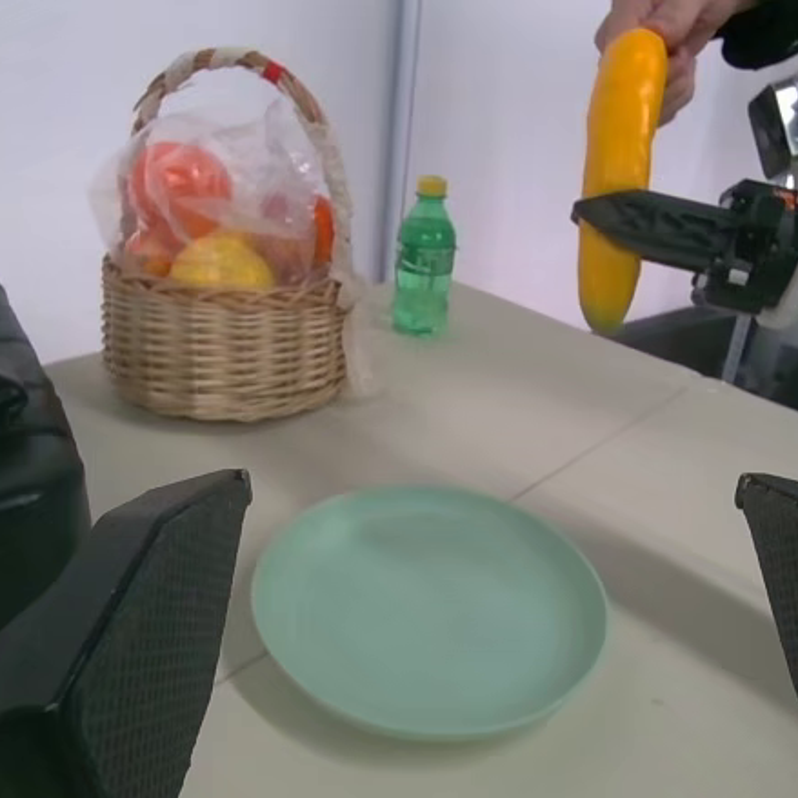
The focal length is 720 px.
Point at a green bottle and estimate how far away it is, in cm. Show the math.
Position in the image: (426, 260)
Opposite edges: (415, 335), (435, 176)
Size in pixels = √((435 - 415)² + (335 - 176)²) = 160 px
True size ≈ 15.7 cm
Distance = focal length × true size / size in pixels = 720 × 15.7 / 160 = 70.7 cm
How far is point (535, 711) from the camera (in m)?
0.331
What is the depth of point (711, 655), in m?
0.394
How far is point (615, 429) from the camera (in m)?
0.617
